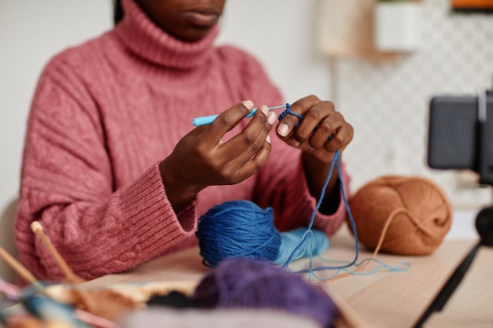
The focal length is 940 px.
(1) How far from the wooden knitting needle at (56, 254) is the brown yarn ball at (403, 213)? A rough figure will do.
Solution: 56cm
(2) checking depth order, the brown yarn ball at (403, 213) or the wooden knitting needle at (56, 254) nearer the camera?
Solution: the wooden knitting needle
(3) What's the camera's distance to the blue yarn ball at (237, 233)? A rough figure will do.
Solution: 123cm
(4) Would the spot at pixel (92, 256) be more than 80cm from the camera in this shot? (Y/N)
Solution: Y
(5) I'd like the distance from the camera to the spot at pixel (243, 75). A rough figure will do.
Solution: 166cm
